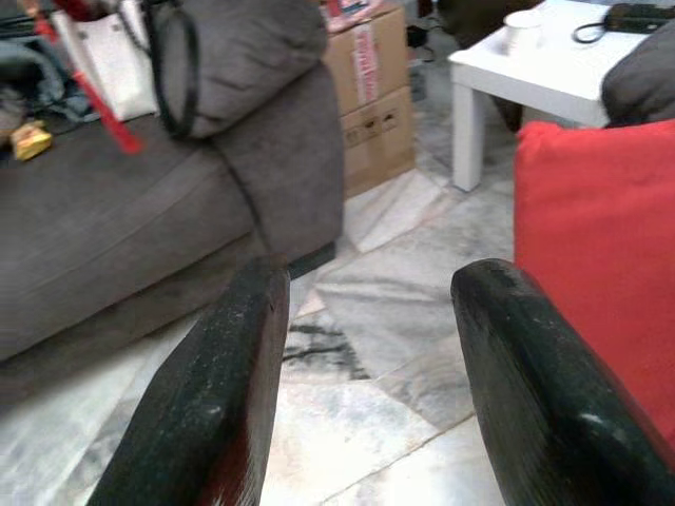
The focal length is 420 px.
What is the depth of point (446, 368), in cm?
78.2
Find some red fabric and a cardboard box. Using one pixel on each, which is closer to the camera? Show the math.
Red fabric: at (594, 189), depth ≈ 35.1 cm
Cardboard box: at (366, 57), depth ≈ 89.9 cm
Comparison: 35.1 < 89.9
Answer: red fabric
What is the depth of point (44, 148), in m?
0.694
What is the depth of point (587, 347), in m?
0.064
